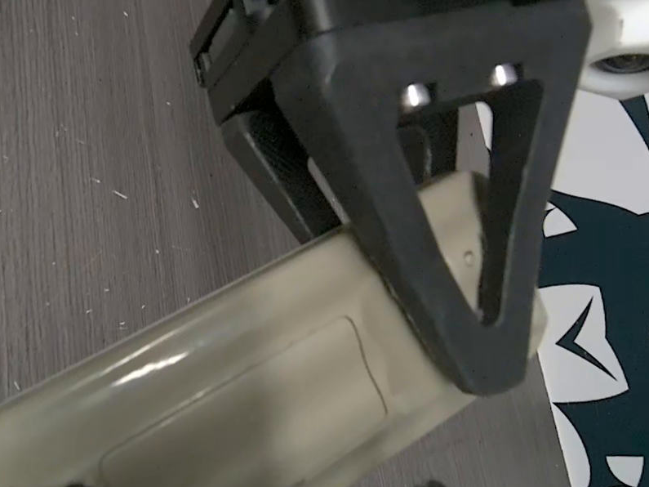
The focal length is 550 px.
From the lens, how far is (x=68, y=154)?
0.32 metres

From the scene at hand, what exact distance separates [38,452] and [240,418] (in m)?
0.04

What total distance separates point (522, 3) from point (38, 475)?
123 millimetres

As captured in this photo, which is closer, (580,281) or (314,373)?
(314,373)

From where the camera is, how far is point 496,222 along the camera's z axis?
0.426 ft

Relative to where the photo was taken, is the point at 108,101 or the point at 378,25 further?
the point at 108,101

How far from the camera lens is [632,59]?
17.2cm

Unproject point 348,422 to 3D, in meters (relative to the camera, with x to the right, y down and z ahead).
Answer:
(0.004, 0.034, 0.118)

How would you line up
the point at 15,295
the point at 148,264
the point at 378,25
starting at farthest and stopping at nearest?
the point at 148,264, the point at 15,295, the point at 378,25

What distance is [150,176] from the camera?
362mm

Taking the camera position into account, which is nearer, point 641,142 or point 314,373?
point 314,373

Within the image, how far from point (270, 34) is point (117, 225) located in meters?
0.27

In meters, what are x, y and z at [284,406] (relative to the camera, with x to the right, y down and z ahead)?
(-0.009, 0.030, 0.111)

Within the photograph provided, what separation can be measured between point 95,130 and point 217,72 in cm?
23.9

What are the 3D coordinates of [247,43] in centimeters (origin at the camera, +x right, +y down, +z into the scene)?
(-1.8, -4.2, 11.7)

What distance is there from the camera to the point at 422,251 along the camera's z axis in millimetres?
115

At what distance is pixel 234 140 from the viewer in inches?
5.62

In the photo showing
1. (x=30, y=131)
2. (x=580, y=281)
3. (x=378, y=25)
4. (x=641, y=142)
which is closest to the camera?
(x=378, y=25)

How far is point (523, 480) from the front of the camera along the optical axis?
1.963ft

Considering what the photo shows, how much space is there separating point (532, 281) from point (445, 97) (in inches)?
1.82

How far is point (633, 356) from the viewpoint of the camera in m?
0.65

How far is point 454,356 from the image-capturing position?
121 mm

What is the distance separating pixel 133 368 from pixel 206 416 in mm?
16
